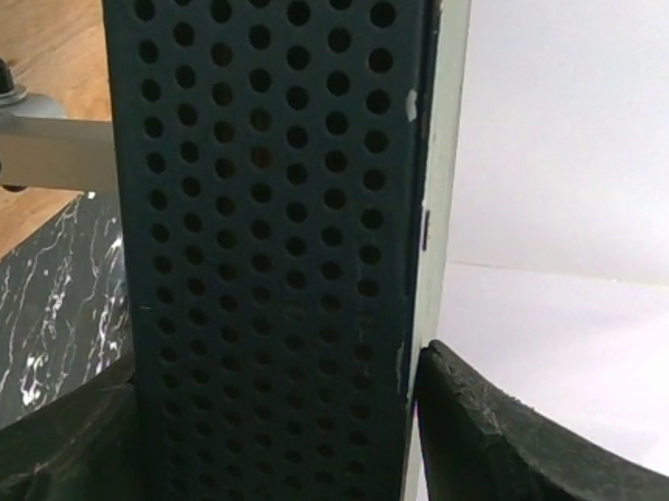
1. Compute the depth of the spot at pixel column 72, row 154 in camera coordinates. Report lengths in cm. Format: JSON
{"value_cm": 34.2}
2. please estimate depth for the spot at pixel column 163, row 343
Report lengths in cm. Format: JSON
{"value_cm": 10.0}
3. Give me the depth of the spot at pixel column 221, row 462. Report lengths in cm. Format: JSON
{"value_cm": 10.5}
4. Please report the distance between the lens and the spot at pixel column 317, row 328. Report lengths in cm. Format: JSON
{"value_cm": 9.6}
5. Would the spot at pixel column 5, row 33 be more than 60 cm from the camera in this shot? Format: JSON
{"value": false}
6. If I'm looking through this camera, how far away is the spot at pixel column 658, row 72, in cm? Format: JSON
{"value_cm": 76.9}
